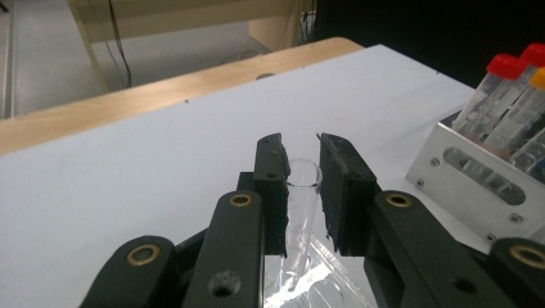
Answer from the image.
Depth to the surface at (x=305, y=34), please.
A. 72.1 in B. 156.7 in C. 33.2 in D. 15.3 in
A
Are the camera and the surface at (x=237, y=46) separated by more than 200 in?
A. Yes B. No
B
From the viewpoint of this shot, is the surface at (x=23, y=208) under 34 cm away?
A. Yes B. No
A
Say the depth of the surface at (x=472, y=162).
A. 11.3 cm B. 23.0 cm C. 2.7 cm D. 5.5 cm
B
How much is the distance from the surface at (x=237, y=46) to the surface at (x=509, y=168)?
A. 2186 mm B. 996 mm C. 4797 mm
A
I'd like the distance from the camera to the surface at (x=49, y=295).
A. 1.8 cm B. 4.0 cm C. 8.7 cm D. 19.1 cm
D
